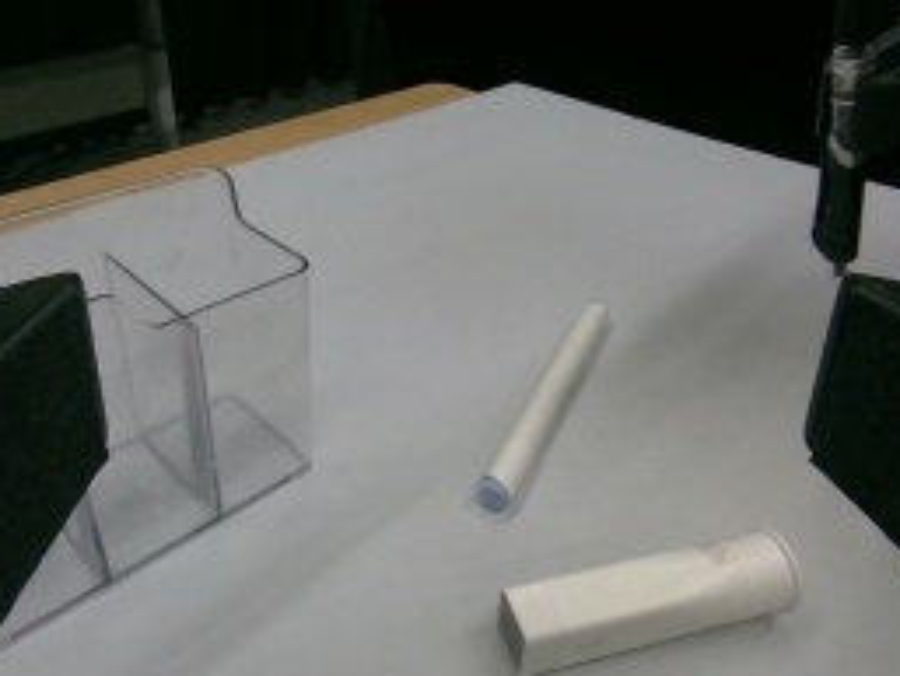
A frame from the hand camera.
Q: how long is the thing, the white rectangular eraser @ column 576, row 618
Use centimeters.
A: Approx. 9.2 centimeters.
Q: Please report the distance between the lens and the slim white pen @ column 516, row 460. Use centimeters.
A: Approx. 28.1 centimeters.
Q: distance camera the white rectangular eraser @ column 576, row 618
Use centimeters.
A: Approx. 21.7 centimeters.
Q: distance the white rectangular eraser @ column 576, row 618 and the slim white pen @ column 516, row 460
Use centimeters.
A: Approx. 7.4 centimeters.
